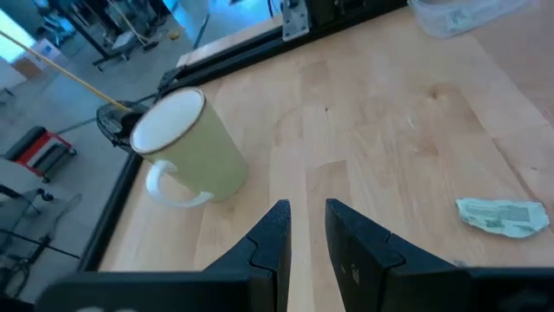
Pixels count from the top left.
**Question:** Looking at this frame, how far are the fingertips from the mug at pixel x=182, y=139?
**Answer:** That's about 0.199 meters.

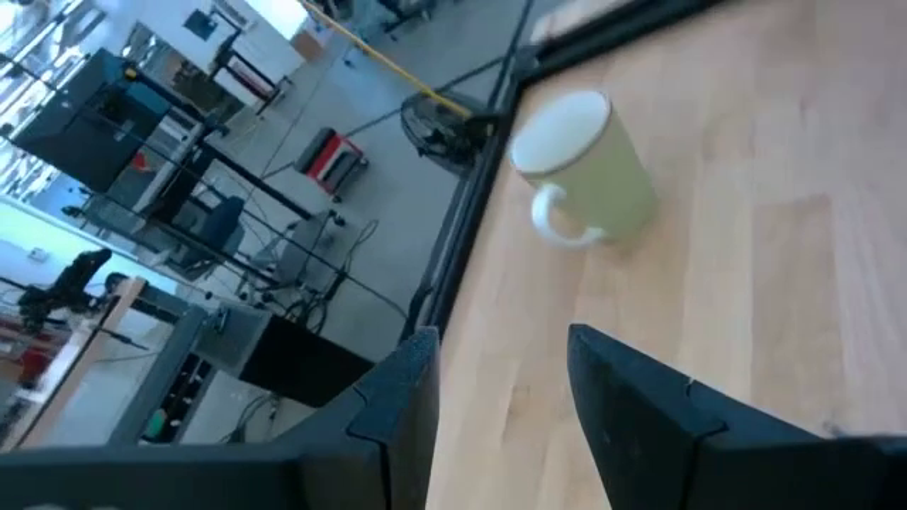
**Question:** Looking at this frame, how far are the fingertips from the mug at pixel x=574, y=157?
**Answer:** That's about 0.269 meters.

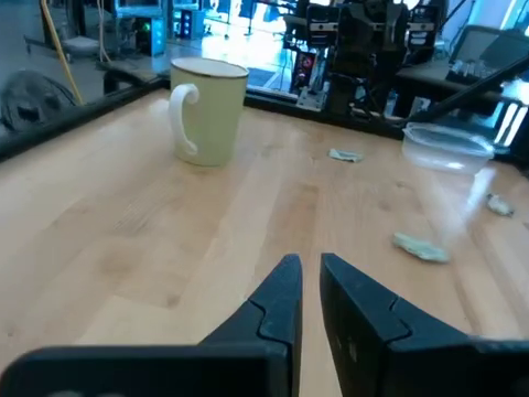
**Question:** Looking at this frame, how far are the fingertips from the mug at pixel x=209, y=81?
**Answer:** That's about 0.340 meters.

